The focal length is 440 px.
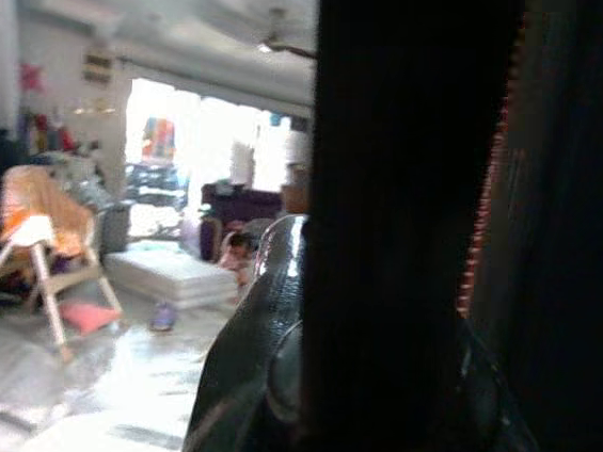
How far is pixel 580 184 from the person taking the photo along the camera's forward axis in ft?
2.442

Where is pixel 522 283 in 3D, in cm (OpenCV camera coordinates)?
(39.0, 10.1, 75.9)

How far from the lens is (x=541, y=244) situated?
752 millimetres

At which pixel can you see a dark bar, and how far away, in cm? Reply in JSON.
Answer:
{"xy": [410, 191], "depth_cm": 5.1}

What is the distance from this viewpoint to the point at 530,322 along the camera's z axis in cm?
77.8

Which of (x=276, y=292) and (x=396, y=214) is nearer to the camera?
(x=396, y=214)

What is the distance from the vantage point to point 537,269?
0.758 metres

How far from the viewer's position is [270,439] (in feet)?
0.203

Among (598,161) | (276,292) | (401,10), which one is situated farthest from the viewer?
(598,161)

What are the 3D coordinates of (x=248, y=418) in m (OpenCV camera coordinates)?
(-0.008, 0.028, 0.063)

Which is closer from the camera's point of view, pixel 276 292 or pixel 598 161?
pixel 276 292

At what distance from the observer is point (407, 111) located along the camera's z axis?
0.160 ft

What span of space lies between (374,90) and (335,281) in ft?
0.077

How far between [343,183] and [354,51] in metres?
0.015

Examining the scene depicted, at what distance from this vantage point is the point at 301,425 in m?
0.060

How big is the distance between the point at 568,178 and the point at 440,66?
82.6 cm

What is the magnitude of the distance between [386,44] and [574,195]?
2.753 ft

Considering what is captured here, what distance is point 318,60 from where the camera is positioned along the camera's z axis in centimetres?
5.1
